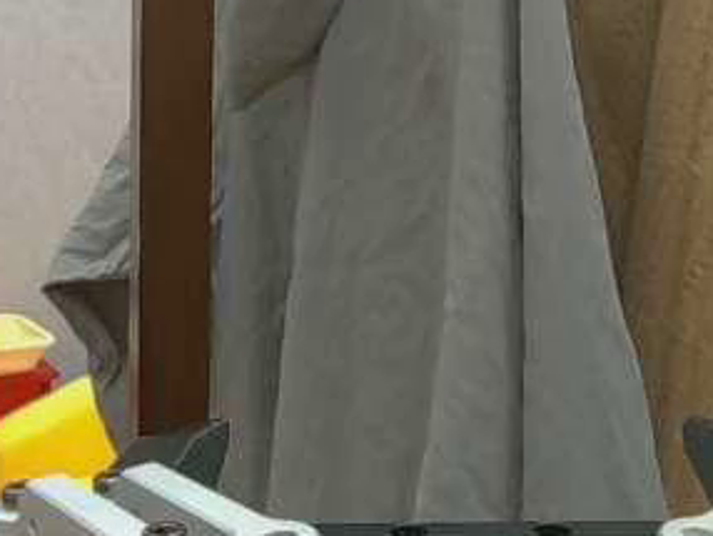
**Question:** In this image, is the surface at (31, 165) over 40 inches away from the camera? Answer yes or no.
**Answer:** Yes.

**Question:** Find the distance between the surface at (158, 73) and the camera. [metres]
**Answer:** 0.523 metres.

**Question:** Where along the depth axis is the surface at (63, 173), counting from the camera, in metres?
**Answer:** 1.706 metres.

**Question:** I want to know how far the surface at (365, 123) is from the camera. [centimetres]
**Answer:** 43.3 centimetres.

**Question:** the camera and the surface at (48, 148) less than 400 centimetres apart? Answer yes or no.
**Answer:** Yes.

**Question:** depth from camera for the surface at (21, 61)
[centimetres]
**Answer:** 162.9 centimetres.

